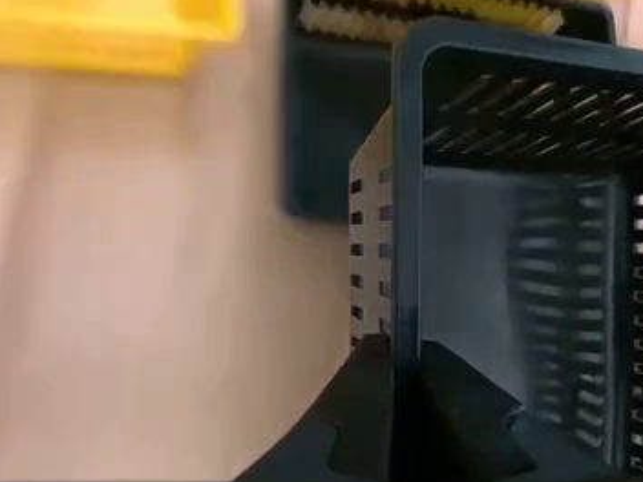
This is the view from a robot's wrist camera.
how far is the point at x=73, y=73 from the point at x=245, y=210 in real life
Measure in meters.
around 0.09 meters
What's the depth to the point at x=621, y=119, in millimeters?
around 131 millimeters
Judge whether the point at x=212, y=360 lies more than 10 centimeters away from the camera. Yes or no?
yes
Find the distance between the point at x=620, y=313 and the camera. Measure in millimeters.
around 168 millimeters
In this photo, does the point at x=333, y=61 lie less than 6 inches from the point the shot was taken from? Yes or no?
no
